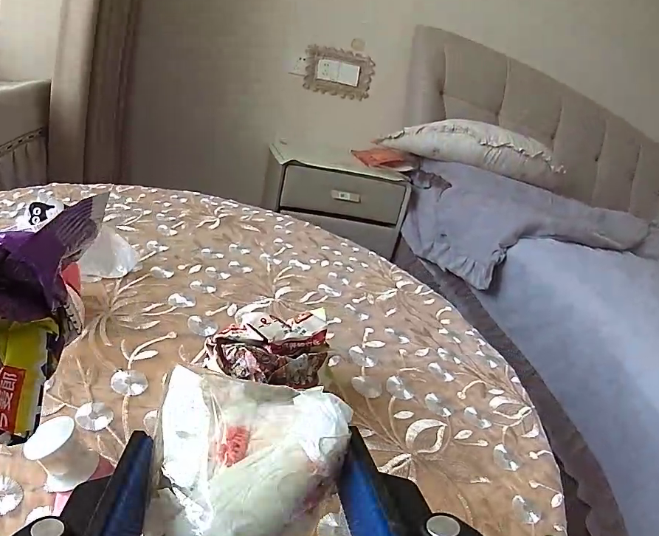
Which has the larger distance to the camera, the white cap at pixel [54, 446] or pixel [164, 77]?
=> pixel [164, 77]
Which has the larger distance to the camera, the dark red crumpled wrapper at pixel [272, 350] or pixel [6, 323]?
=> dark red crumpled wrapper at pixel [272, 350]
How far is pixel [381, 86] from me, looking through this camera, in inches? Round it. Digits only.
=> 69
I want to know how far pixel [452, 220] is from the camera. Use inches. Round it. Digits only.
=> 52
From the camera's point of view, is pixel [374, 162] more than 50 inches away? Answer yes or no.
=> Yes
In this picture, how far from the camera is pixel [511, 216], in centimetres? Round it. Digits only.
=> 116
